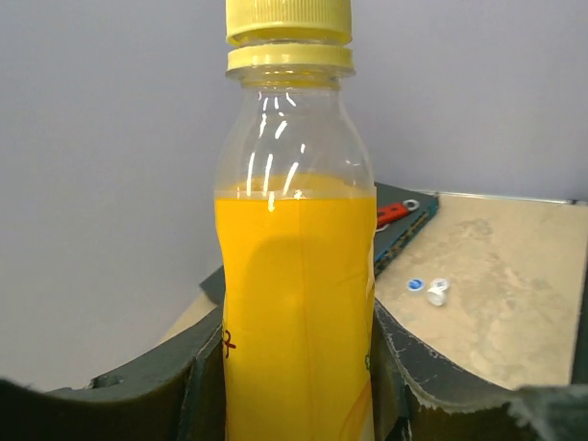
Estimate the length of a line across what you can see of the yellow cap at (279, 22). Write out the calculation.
Actual span ≈ 2.8 cm
Endpoints: (227, 22), (351, 22)
Span in pixels = 351 - 227 = 124 px
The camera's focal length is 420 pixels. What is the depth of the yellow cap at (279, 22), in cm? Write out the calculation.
Depth = focal length * actual span / span in pixels = 420 * 2.8 / 124 = 9.5 cm
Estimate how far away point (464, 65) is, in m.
0.794
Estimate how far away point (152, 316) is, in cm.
80.8
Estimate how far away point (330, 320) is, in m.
0.097
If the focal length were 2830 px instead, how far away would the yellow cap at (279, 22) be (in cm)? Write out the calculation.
Depth = focal length * actual span / span in pixels = 2830 * 2.8 / 124 = 63.9 cm
